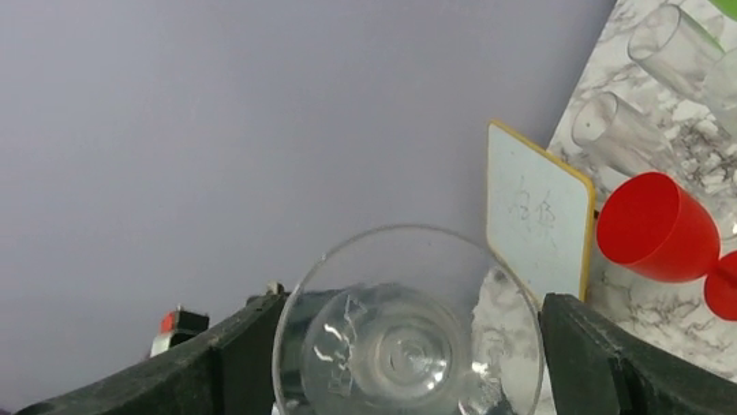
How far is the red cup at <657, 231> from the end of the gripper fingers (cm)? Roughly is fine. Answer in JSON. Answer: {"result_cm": 34}
